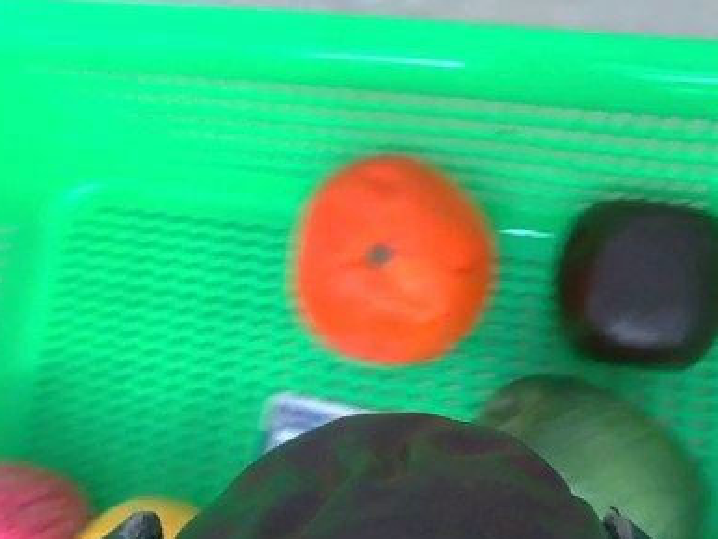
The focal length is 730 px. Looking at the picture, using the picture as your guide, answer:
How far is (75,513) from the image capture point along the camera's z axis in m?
0.280

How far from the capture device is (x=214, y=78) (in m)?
0.244

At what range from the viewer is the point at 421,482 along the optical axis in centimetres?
8.2

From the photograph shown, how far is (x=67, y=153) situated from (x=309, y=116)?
0.397 ft

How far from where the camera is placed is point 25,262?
329 millimetres

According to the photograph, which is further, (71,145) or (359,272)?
(71,145)

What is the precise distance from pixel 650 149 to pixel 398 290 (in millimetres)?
91

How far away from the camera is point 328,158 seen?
279mm

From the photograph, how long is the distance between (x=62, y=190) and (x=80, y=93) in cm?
7.2

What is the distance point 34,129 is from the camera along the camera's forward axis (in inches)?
11.60

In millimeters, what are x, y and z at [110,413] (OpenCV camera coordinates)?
(-108, 63, 317)

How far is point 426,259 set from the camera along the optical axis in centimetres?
23.5

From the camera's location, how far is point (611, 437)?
227 mm

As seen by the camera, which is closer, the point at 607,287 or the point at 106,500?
the point at 607,287

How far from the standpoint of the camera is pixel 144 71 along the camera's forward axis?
24.9cm

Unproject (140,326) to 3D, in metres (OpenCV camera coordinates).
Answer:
(-0.096, 0.025, 0.321)

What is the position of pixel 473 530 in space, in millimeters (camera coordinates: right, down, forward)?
(12, 27, 75)

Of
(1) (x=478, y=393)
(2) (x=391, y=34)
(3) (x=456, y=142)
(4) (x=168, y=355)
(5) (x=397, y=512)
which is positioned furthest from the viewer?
(4) (x=168, y=355)

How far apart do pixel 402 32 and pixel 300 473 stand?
6.44 inches

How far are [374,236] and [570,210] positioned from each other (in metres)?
0.086

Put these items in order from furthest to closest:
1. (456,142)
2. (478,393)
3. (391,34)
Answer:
(478,393), (456,142), (391,34)

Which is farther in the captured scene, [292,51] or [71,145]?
[71,145]

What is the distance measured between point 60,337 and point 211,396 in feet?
0.253
